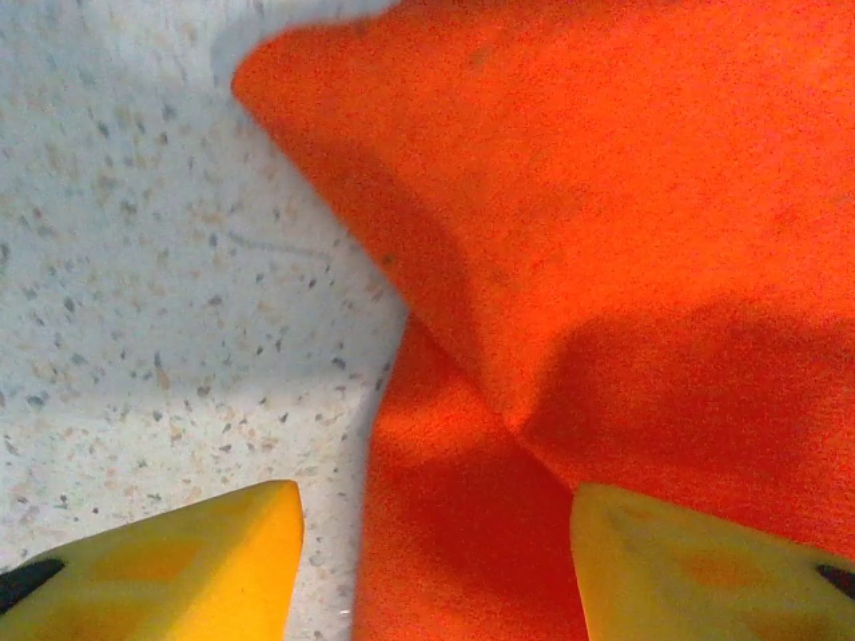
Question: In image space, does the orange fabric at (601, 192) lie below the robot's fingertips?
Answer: No.

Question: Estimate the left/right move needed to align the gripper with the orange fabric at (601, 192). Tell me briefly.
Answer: Something like 3.7 cm to the right.

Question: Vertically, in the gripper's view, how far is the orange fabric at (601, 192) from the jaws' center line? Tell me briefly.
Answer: Offset is 4.5 cm up.

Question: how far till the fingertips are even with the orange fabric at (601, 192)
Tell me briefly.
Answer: 5.0 cm ahead.

